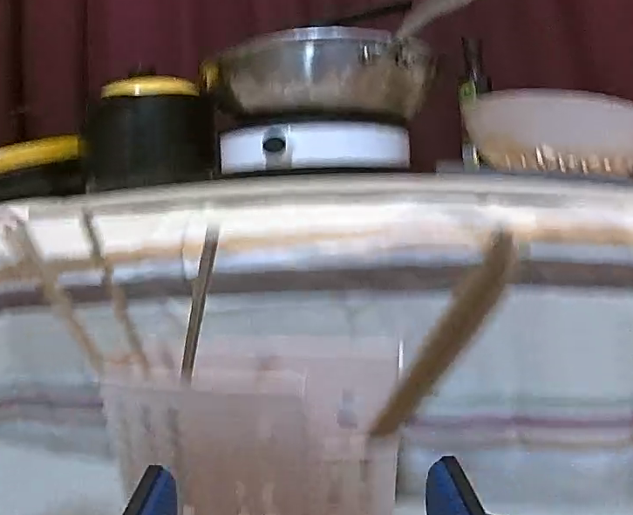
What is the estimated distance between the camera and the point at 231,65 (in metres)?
0.619

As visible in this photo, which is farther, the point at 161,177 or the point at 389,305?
the point at 161,177

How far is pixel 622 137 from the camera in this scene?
0.484 metres

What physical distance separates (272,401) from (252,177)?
38.9 centimetres

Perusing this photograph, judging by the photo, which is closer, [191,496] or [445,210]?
[191,496]

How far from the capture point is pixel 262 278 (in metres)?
0.495

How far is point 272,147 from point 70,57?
79.9 cm

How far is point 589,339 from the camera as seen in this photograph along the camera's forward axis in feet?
1.387

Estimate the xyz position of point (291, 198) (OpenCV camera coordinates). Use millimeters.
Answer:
(-26, -62, 560)

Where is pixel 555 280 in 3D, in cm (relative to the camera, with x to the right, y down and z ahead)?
(20.5, 1.4, 42.6)

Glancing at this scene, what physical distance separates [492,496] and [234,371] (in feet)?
0.970

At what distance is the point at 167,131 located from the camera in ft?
2.387

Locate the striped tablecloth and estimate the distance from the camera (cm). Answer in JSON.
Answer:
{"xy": [601, 329], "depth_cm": 41.9}

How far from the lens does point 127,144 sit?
28.16 inches

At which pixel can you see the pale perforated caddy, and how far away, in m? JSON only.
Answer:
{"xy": [260, 450], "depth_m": 0.283}

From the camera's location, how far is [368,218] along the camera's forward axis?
1.623ft

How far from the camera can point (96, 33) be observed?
3.497ft

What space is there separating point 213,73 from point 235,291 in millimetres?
320

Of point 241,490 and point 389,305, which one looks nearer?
point 241,490
